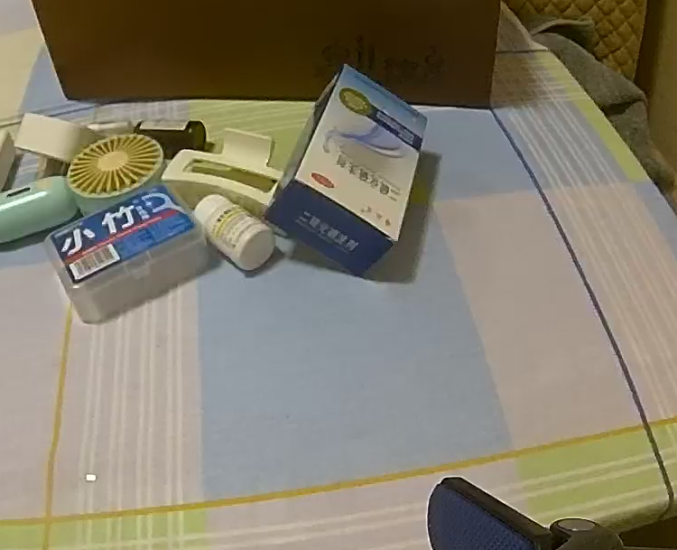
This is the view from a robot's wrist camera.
How much distance separates the camera from the spot at pixel column 563, row 100? (Unit: metres)
About 0.503 meters.

Give the depth of the spot at pixel column 64, row 358 relative to the camera. (Unit: metres)
About 0.347 meters.

how far away is the spot at pixel column 427, row 170 from the camera in this shot
(Unit: metres)
About 0.445 meters.

Need depth of the spot at pixel column 132, row 398 from the camera. (Unit: metres)
About 0.330 meters.

What's the distance from my viewpoint to the spot at pixel column 598, row 439? (Unit: metres)
About 0.312 meters.

Estimate the camera's range to the spot at pixel column 529, row 280. (Unit: metres)
About 0.380 meters.

For the log: distance between the spot at pixel column 427, row 170 and the spot at pixel column 563, row 100? (Unit: metres)
About 0.151 meters.

How far away does the spot at pixel column 220, row 56 sit from the point where this was shot? (Unit: metres)
About 0.477 meters.

